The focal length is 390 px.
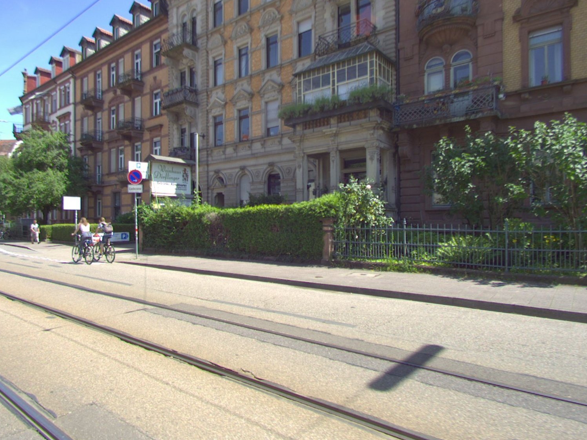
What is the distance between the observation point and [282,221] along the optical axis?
13415mm

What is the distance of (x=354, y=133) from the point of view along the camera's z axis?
1645 centimetres

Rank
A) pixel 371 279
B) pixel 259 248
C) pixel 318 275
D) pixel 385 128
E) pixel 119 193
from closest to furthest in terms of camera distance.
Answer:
pixel 371 279, pixel 318 275, pixel 259 248, pixel 385 128, pixel 119 193

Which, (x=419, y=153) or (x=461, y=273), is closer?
(x=461, y=273)

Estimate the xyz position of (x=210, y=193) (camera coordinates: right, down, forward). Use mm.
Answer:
(-5326, -1598, 24465)

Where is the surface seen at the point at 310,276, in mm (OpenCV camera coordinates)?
(427, 1421, 10181)

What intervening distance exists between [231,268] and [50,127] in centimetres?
3767

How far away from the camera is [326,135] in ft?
56.3

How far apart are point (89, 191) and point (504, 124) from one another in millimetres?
32341

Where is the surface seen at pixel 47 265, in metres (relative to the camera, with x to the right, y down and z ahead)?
(-8.37, 1.51, 12.61)

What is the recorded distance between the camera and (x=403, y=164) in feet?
56.3

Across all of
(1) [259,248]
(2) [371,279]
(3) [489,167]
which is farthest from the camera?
(1) [259,248]

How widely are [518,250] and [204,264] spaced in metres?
8.81

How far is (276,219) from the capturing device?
13587 millimetres

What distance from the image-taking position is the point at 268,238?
13831 millimetres

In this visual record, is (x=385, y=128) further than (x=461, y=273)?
Yes

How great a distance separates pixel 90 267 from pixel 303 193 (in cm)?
947

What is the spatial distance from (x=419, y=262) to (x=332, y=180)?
918cm

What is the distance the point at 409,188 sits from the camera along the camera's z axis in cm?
1703

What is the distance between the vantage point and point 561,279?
9.06 m

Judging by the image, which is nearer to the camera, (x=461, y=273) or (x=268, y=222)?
(x=461, y=273)

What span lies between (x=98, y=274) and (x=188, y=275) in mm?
2507

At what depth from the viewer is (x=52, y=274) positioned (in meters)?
10.6
